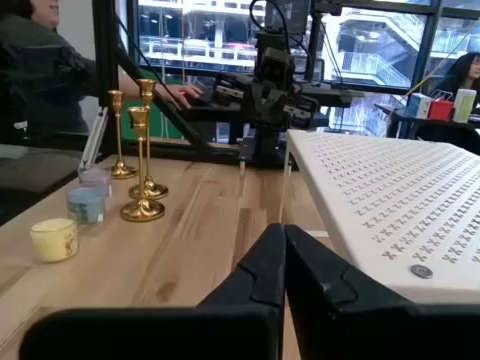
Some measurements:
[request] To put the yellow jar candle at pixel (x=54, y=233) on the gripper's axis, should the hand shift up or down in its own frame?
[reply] Down
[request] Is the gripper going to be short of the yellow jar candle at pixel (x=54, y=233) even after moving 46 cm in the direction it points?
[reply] No
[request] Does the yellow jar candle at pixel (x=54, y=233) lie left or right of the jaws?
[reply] left
